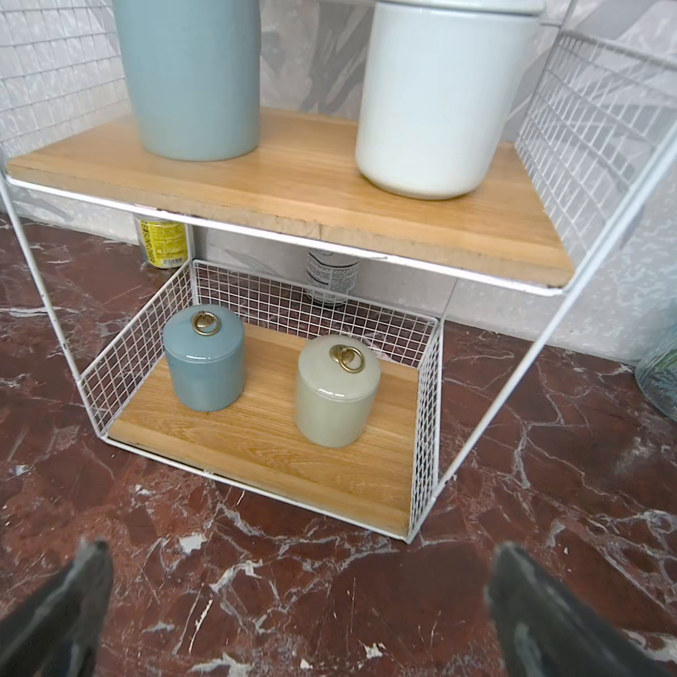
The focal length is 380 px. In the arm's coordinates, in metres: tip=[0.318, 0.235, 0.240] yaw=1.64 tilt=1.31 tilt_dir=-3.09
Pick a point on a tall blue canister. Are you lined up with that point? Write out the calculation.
Tall blue canister: at (194, 77)
Spot straight below the gripper: below the image
Error right in the image ~ -0.061 m
Error up in the image ~ 0.208 m
Image right, in the arm's axes = (cos(yaw), sin(yaw)) = (cos(1.64), sin(1.64)) = (-0.069, 0.998)
Image up, in the arm's axes = (-sin(yaw), cos(yaw)) = (-0.998, -0.069)
Move = error right * image right + error up * image up = -0.061 * (-0.069, 0.998) + 0.208 * (-0.998, -0.069) = (-0.203, -0.075) m
New position = tip + move = (0.318, 0.235) + (-0.203, -0.075) = (0.115, 0.160) m
Distance to move = sqrt((-0.203)**2 + (-0.075)**2) = 0.216 m
Lined up (within 0.02 m)? 0.216 >= 0.02, so no
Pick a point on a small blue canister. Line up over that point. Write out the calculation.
Small blue canister: at (203, 361)
Spot straight below the gripper: below the image
Error right in the image ~ -0.082 m
Error up in the image ~ 0.208 m
Image right, in the arm's axes = (cos(yaw), sin(yaw)) = (cos(1.64), sin(1.64)) = (-0.069, 0.998)
Image up, in the arm's axes = (-sin(yaw), cos(yaw)) = (-0.998, -0.069)
Move = error right * image right + error up * image up = -0.082 * (-0.069, 0.998) + 0.208 * (-0.998, -0.069) = (-0.202, -0.096) m
New position = tip + move = (0.318, 0.235) + (-0.202, -0.096) = (0.116, 0.139) m
Distance to move = sqrt((-0.202)**2 + (-0.096)**2) = 0.224 m
Lined up before moving (within 0.02 m)? 0.224 >= 0.02, so no
